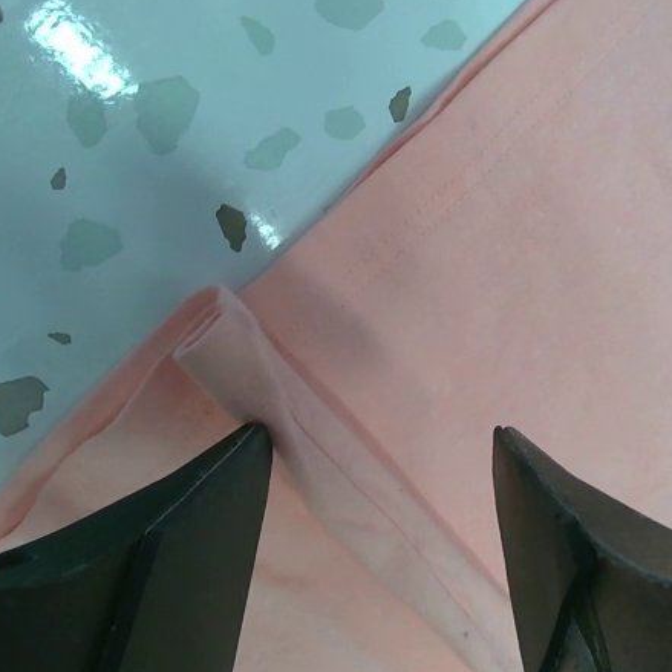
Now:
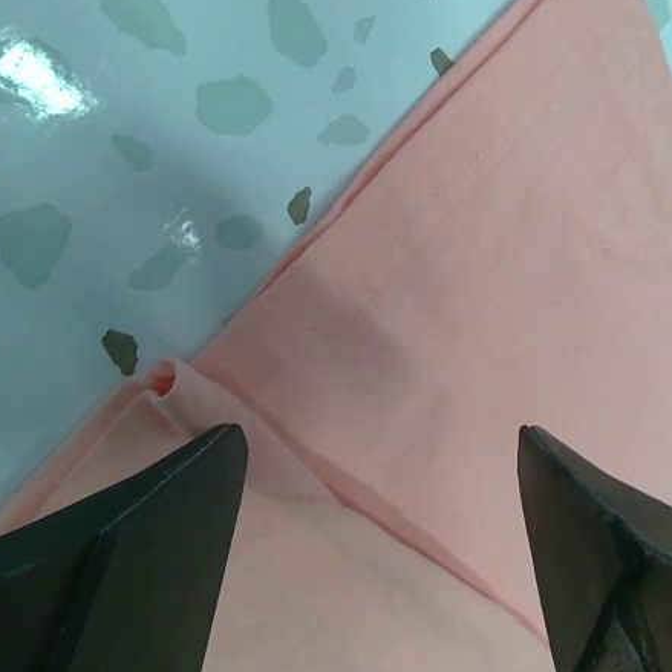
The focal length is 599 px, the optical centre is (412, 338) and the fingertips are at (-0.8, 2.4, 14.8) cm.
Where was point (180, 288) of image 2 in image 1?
[288, 170]
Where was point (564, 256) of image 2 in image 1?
[634, 181]
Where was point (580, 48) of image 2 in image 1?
out of view
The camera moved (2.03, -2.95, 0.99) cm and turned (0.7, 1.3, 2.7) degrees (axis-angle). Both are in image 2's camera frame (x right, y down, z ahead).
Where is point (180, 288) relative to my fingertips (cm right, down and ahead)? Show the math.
Same point in image 1: (288, 170)
Lens distortion: small
Corrected for the turn = (288, 170) rotated by (-0.7, -1.3, -2.7) degrees = (267, 183)
Disparity in y = 183 - 288 = -105 px
Pixels from centre = 183 - 338 = -155 px
Depth = (focal length × move down - pixels from centre × move ahead) / disparity = (599 × (-2.95) - (-155) × 0.99) / (-105) = (-1767.05 - (-153.45)) / (-105) = -1613.6 / (-105) = 15.4 cm
Right of the camera = (x - centre x) × depth / focal length = (180 - 412) × 15.4 / 599 = -6.0 cm
Down from the camera = (y - centre y) × depth / focal length = (288 - 338) × 15.4 / 599 = -1.3 cm
Offset = (right, down, depth) - fingertips = (-6.0, -1.3, 15.4) - (-0.8, 2.4, 14.8) = (-5.2, -3.7, 0.6) cm
Between the fingers? no
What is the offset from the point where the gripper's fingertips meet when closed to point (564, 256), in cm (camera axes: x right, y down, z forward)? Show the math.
Same point in image 1: (634, 181)
Lens distortion: small
Corrected for the turn = (634, 181) rotated by (-0.7, -1.3, -2.7) degrees = (611, 180)
Disparity in y = 180 - 256 = -76 px
Pixels from centre = 180 - 338 = -158 px
Depth = (focal length × move down - pixels from centre × move ahead) / disparity = (599 × (-2.95) - (-158) × 0.99) / (-76) = (-1767.05 - (-156.42)) / (-76) = -1610.63 / (-76) = 21.2 cm
Right of the camera = (x - centre x) × depth / focal length = (564 - 412) × 21.2 / 599 = 5.4 cm
Down from the camera = (y - centre y) × depth / focal length = (256 - 338) × 21.2 / 599 = -2.9 cm
Offset = (right, down, depth) - fingertips = (5.4, -2.9, 21.2) - (-0.8, 2.4, 14.8) = (6.2, -5.3, 6.4) cm
Between the fingers? no
